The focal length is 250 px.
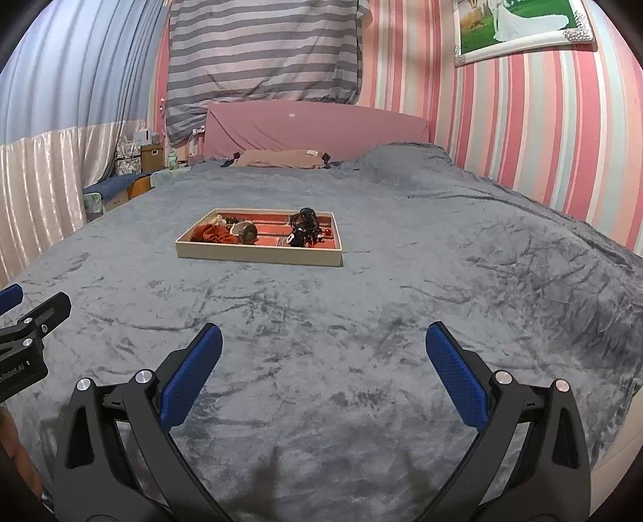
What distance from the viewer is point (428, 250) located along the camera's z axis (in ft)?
1.76

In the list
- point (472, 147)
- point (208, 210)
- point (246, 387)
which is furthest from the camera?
point (472, 147)

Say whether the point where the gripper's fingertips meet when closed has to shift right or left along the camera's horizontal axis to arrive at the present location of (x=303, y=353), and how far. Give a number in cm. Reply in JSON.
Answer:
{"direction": "left", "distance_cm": 2.3}

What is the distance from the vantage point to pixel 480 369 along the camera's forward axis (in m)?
0.07

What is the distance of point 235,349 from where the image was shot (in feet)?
0.86

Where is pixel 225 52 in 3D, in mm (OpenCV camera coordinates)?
(-822, -1741, 1476)

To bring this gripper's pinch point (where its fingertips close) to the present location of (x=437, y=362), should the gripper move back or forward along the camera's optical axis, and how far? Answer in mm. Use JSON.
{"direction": "back", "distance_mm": 32}

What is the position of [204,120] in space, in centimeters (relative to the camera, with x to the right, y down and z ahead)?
(-104.7, -121.2, 180.5)

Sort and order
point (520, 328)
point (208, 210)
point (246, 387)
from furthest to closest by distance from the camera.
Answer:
point (208, 210)
point (520, 328)
point (246, 387)

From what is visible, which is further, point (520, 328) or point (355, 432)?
point (520, 328)

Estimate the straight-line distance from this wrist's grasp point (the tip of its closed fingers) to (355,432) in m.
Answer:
0.14

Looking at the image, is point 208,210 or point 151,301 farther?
point 208,210

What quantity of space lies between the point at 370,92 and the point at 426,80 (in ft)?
2.00

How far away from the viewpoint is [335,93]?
1803 millimetres

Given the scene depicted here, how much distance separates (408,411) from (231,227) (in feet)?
1.70

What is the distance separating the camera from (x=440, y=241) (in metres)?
0.57

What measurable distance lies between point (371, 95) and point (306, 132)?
0.71 metres

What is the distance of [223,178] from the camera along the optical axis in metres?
1.21

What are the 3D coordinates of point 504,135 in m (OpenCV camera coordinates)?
(1.082, -0.708, 1.040)

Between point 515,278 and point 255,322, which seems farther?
point 515,278

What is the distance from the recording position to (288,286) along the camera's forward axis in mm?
388

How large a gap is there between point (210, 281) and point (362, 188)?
940 mm

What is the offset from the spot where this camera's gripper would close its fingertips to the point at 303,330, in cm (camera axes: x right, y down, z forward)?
(-2.5, 5.9, 17.9)

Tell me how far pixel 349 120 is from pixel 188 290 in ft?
6.52

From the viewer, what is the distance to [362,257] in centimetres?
50.2

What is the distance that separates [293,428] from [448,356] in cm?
16.8

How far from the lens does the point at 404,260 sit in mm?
497
